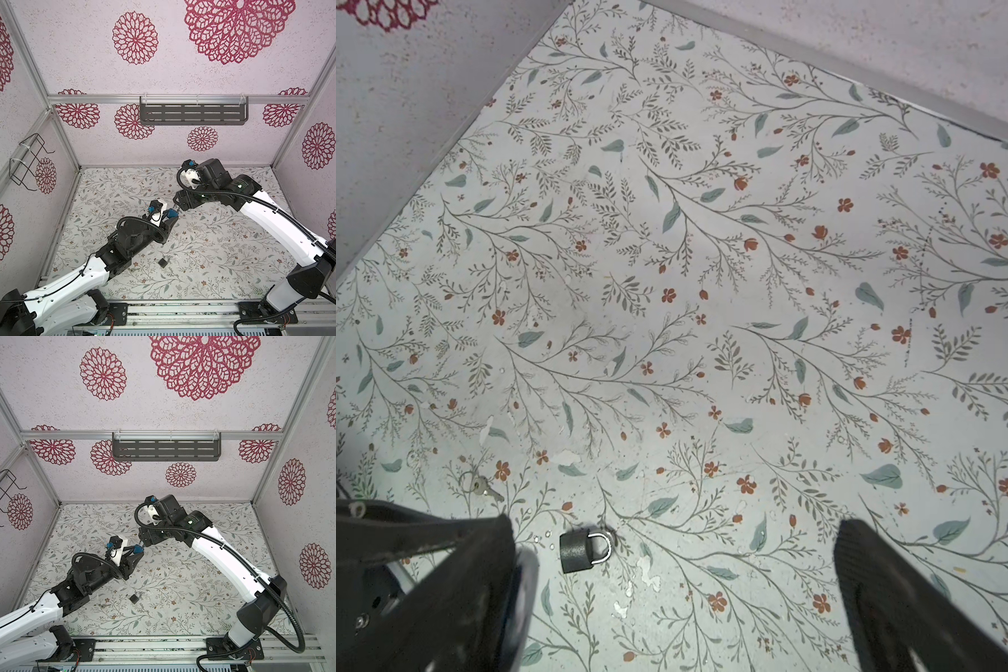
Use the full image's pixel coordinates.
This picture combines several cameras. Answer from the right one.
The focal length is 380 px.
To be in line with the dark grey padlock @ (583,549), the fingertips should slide 8.4 cm left.
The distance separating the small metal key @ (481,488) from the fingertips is 38.3 cm.
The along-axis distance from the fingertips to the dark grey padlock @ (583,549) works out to 16.6 cm.
